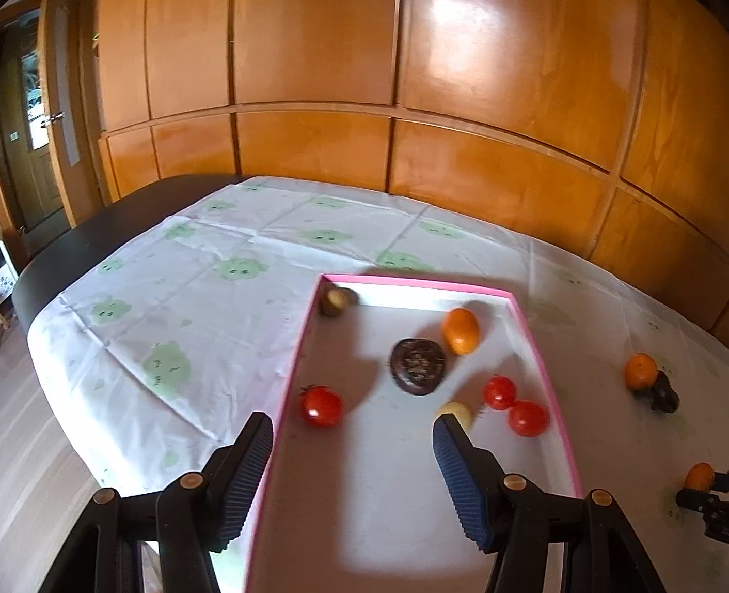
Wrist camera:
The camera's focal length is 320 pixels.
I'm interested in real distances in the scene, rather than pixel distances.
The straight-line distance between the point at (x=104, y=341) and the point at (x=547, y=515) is 36.2 centimeters.
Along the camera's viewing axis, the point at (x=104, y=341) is 24.0 centimeters out.
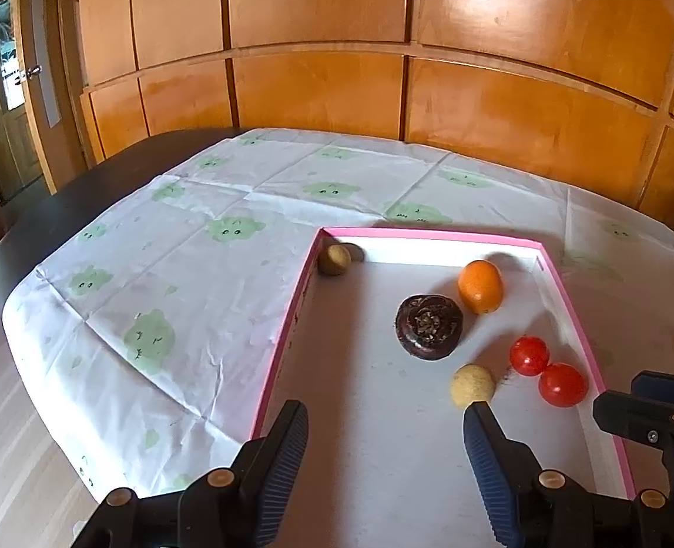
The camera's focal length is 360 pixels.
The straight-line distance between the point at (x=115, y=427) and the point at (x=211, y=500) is 18.1 centimeters.
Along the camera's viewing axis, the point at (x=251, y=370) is 22.2 centimeters out.
